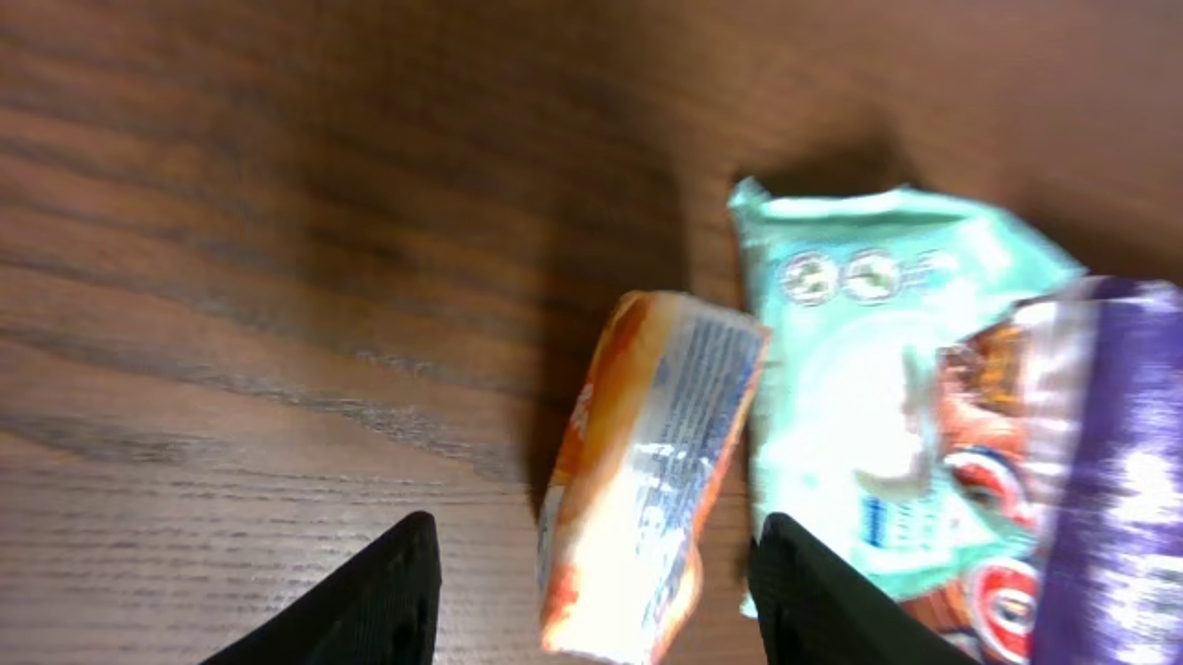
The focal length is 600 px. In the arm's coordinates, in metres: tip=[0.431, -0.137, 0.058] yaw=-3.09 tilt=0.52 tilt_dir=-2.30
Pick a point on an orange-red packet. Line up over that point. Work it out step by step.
Orange-red packet: pixel (668, 390)
Going straight down, the gripper lands at: (497, 440)
Error right in the picture ≈ 0.022 m
Error up in the picture ≈ 0.021 m
Picture right, in the arm's axes = (cos(yaw), sin(yaw)) = (cos(-3.09), sin(-3.09)) = (-0.999, -0.052)
Picture up, in the arm's axes = (-sin(yaw), cos(yaw)) = (0.052, -0.999)
Move = error right * picture right + error up * picture up = 0.022 * (-0.999, -0.052) + 0.021 * (0.052, -0.999) = (-0.021, -0.022) m
New position = tip + move = (0.431, -0.137) + (-0.021, -0.022) = (0.410, -0.159) m
Distance to move = sqrt((-0.021)^2 + (-0.022)^2) = 0.030 m
Lined up to begin with (within 0.02 m)? 0.030 >= 0.02, so no
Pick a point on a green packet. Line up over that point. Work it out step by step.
Green packet: pixel (884, 270)
Going straight down, the gripper lands at: (497, 440)
Error right in the picture ≈ 0.085 m
Error up in the picture ≈ 0.046 m
Picture right, in the arm's axes = (cos(yaw), sin(yaw)) = (cos(-3.09), sin(-3.09)) = (-0.999, -0.052)
Picture up, in the arm's axes = (-sin(yaw), cos(yaw)) = (0.052, -0.999)
Move = error right * picture right + error up * picture up = 0.085 * (-0.999, -0.052) + 0.046 * (0.052, -0.999) = (-0.083, -0.050) m
New position = tip + move = (0.431, -0.137) + (-0.083, -0.050) = (0.348, -0.187) m
Distance to move = sqrt((-0.083)^2 + (-0.050)^2) = 0.097 m
Lined up to begin with (within 0.02 m)? 0.097 >= 0.02, so no
